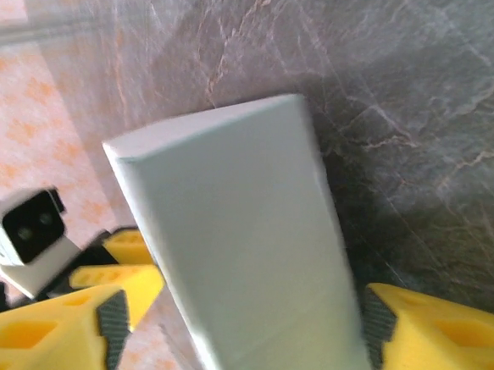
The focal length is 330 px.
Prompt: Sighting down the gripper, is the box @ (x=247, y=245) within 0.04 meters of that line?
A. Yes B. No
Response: A

